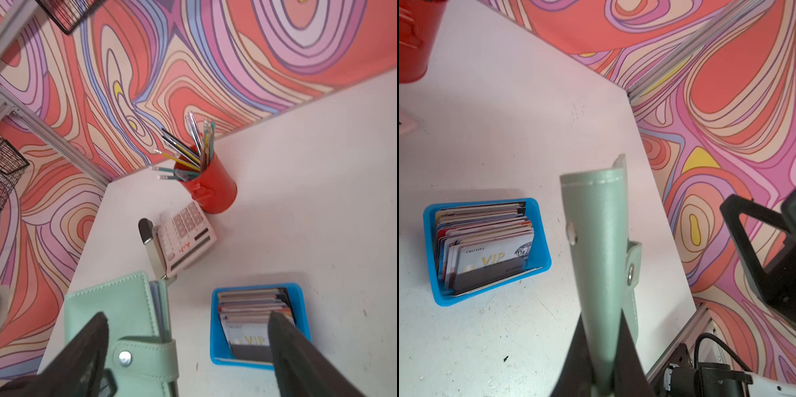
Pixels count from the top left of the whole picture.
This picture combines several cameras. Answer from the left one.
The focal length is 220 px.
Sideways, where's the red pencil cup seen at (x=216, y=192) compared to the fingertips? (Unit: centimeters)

Roughly 6.5 cm right.

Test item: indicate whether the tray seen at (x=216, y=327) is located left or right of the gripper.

Right!

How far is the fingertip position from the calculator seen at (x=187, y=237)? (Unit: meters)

My estimate: 0.369 m.

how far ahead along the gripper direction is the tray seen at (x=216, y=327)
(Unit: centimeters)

15.2 cm ahead.

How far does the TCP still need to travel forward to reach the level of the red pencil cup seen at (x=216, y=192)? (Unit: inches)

It's 13.1 in.

